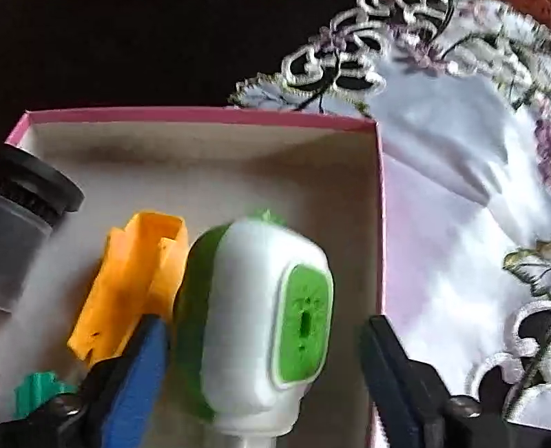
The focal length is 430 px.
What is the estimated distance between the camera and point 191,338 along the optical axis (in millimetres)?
112

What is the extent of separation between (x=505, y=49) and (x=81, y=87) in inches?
11.32

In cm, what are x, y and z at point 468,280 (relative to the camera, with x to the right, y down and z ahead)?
(8.4, 2.5, 17.1)

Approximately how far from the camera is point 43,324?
165 millimetres

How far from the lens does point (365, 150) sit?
0.581 feet

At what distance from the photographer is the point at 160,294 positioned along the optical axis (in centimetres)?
15.1

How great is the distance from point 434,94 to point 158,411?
0.704 ft

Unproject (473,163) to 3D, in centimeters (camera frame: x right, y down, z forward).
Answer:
(10.1, -3.0, 19.9)

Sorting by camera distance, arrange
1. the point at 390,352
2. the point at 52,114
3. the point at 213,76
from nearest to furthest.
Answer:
the point at 390,352 → the point at 52,114 → the point at 213,76

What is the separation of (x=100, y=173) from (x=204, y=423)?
0.14m

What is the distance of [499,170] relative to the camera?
0.647 feet

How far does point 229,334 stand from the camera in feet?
0.34

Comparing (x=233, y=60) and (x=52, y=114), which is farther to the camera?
(x=233, y=60)

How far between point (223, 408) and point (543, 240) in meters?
0.17

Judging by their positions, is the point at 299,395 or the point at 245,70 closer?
the point at 299,395

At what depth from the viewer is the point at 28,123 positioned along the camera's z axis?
7.84 inches

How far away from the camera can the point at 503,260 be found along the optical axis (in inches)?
6.91
